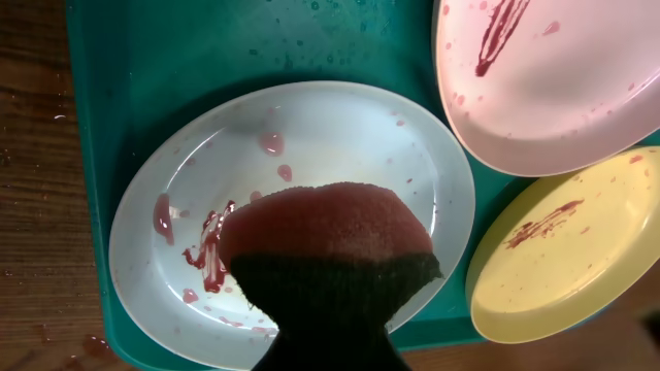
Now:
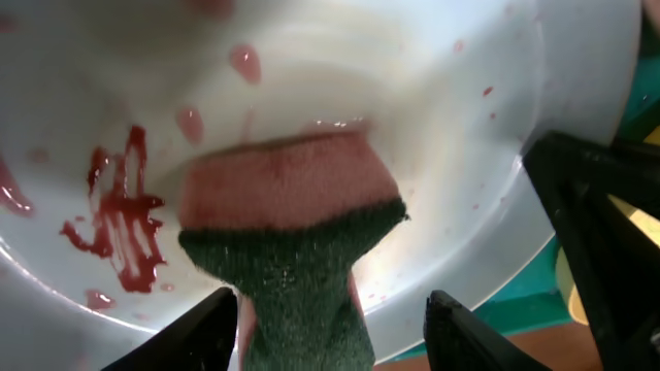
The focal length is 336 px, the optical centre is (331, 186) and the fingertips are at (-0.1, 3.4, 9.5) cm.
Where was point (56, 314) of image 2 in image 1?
[168, 302]
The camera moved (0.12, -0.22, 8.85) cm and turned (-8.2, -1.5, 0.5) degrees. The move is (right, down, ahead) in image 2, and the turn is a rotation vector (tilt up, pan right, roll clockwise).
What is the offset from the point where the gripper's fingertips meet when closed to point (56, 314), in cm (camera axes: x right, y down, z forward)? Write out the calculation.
Same point in image 1: (168, 302)
Lens distortion: small
Corrected for the turn = (168, 302) rotated by (8.2, 1.5, -0.5) degrees = (185, 251)
Shift in x = 185 - 56 = 129 px
Pixels from centre = 185 - 331 = -146 px
Depth = (focal length · move right - pixels from centre · move ahead) / shift = (336 · 0.12 - (-146) · 8.85) / 129 = (40.32 - (-1292.1)) / 129 = 1332.42 / 129 = 10.3 cm
Right of the camera ≈ -8.6 cm
Down from the camera ≈ 4.0 cm
From the fingertips = (right, down, depth) - fingertips = (-8.6, 4.0, 10.3) - (-0.1, 3.4, 9.5) = (-8.5, 0.6, 0.8) cm
Is that point where the fingertips would close? no
